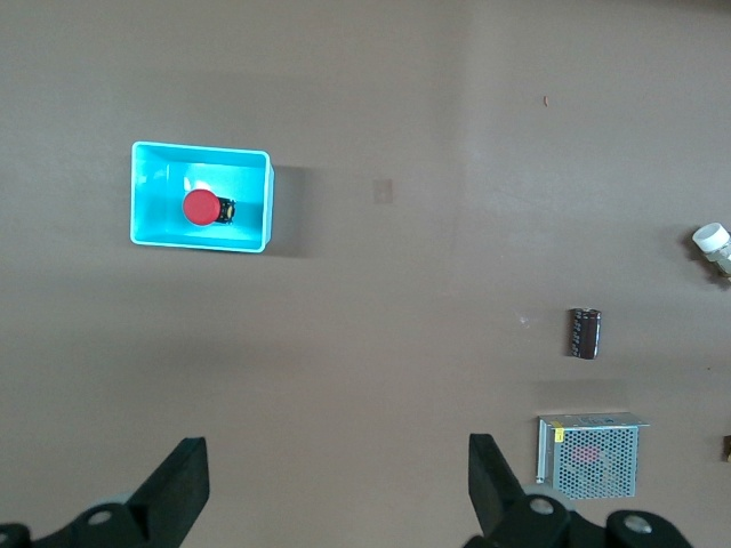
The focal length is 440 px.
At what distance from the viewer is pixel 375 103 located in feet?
1.77

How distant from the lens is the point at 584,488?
0.57 meters

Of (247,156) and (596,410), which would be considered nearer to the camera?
(247,156)

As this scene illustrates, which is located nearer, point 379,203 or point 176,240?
point 176,240

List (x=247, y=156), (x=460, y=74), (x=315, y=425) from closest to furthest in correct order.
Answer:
(x=247, y=156), (x=460, y=74), (x=315, y=425)

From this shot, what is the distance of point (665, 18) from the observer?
1.782 feet

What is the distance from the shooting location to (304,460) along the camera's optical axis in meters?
0.59

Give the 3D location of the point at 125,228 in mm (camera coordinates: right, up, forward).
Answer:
(-301, 62, 542)

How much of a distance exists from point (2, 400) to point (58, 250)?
0.21 metres

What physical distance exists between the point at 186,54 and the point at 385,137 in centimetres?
25.6

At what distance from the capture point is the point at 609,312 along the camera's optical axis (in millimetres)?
583

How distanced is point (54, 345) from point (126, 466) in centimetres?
18.2

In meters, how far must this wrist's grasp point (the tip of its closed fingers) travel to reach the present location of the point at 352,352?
0.41

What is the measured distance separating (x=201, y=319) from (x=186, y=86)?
28.4 cm

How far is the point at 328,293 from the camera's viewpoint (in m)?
0.56

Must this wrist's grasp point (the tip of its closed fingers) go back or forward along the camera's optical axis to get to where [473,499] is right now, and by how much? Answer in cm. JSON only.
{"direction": "back", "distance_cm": 2.0}

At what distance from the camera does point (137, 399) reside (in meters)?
0.57

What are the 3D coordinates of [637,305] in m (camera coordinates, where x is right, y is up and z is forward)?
(0.357, -0.035, 0.584)

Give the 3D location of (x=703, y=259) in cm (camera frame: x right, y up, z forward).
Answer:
(44.2, 2.5, 58.1)

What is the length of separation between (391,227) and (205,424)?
1.150 feet

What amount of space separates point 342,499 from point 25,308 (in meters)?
0.47

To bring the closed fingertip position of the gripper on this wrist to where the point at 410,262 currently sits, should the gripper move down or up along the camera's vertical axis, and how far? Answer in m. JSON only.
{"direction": "up", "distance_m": 0.084}

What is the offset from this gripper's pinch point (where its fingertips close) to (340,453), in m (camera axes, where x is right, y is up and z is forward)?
(-0.027, -0.171, 0.423)

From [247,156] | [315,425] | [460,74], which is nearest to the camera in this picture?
[247,156]

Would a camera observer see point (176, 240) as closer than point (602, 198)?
Yes

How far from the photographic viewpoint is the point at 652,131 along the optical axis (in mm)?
558

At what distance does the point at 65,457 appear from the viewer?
57.1cm
